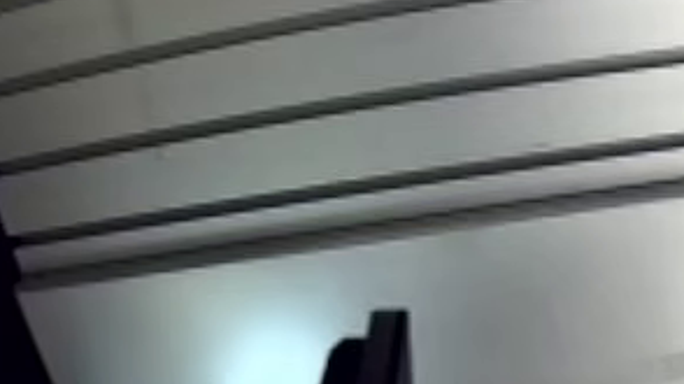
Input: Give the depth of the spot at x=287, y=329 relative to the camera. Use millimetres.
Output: About 552 millimetres.
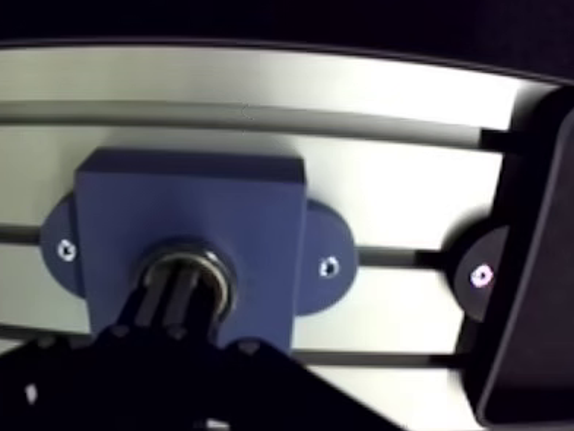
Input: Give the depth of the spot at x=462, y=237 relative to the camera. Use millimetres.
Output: About 206 millimetres.
